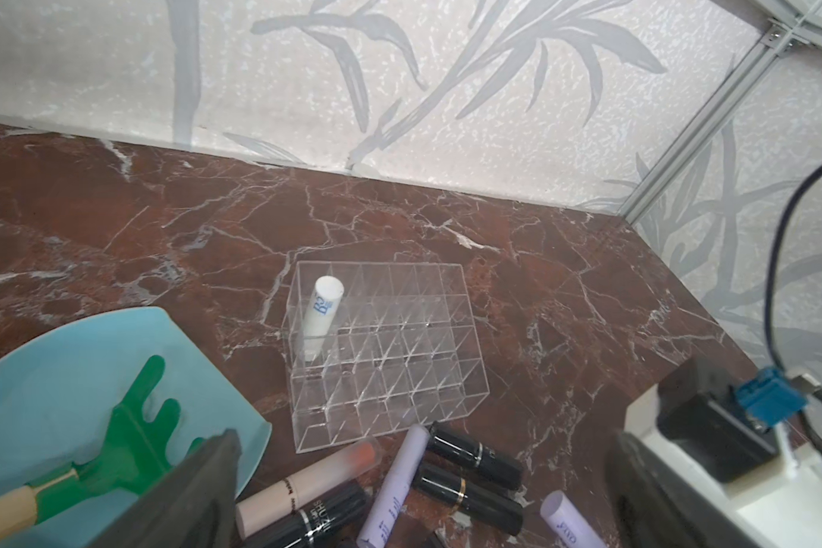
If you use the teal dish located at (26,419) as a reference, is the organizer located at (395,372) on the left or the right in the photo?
right
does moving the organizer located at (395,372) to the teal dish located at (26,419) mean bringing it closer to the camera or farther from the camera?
closer
